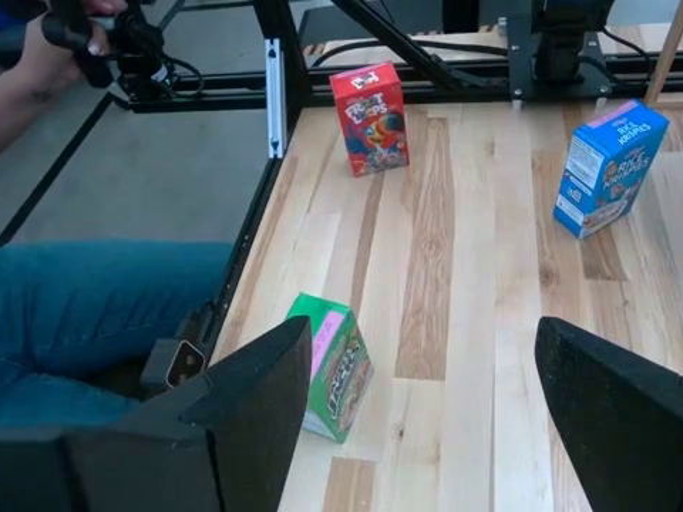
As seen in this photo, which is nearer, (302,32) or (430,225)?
(430,225)

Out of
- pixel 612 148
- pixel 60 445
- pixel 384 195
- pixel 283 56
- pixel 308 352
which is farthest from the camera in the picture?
pixel 283 56

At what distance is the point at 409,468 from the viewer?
14.81 inches

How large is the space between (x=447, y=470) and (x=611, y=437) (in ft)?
1.092

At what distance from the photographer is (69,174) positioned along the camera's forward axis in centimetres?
220.6

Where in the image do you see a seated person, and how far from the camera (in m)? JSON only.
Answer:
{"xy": [23, 286], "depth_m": 0.646}

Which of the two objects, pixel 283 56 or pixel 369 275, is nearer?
pixel 369 275

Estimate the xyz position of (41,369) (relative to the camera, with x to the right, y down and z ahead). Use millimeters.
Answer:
(-397, 151, 643)

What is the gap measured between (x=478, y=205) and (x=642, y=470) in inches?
19.26

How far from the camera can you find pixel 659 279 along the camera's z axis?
42.7 cm

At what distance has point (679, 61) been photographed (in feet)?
1.938

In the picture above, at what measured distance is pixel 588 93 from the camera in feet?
1.902

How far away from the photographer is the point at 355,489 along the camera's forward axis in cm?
37.6

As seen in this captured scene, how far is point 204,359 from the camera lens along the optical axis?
0.466 m

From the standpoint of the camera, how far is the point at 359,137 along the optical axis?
0.548 m

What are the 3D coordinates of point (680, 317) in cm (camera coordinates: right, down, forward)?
(31.7, 5.8, 39.9)

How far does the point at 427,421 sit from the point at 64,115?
9.049 ft

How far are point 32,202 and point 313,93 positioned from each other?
6.303 feet
